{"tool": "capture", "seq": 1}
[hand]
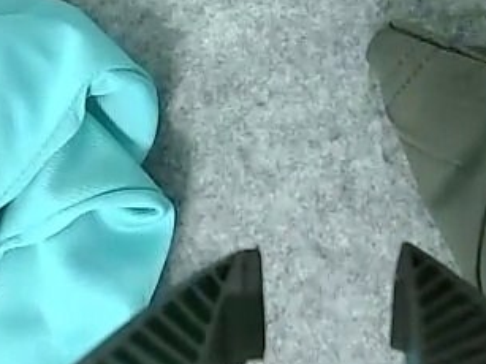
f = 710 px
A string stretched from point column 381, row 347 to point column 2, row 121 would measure 5.6 in.
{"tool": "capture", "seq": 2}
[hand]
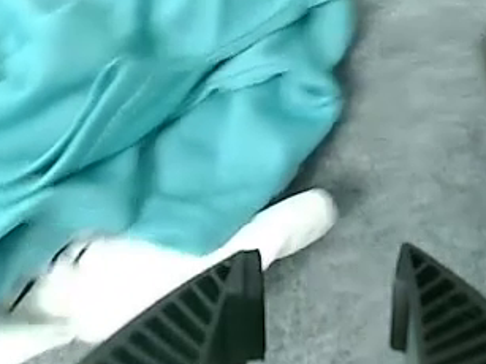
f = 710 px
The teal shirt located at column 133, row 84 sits 10.0 in from the camera.
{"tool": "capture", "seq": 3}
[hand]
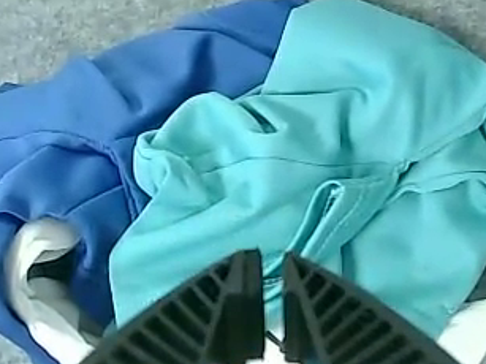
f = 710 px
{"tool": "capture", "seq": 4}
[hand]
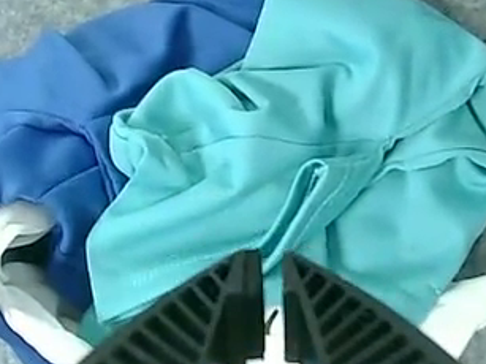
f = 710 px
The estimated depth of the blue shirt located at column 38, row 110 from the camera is 12.0 in.
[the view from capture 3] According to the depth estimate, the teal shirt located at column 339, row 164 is 11.5 in from the camera.
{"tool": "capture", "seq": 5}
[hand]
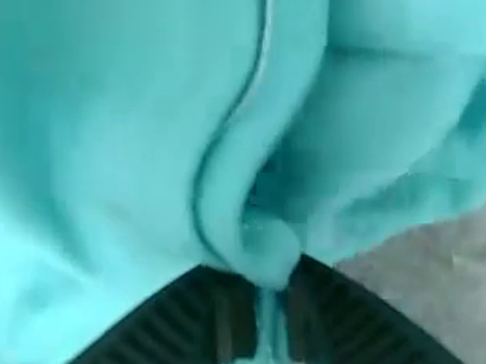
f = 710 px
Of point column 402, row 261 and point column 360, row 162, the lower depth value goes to point column 360, row 162.
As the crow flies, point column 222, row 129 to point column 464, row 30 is 1.8 in.
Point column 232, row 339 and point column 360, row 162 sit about 1.7 in from each other.
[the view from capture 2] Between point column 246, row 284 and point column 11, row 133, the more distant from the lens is point column 11, row 133.
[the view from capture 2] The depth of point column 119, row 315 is 11.3 in.
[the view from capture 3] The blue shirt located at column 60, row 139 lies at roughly 12.4 in from the camera.
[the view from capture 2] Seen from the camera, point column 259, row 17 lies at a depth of 11.1 in.
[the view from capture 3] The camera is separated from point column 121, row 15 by 16.9 in.
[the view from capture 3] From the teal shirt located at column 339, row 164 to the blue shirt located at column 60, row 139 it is 4.7 in.
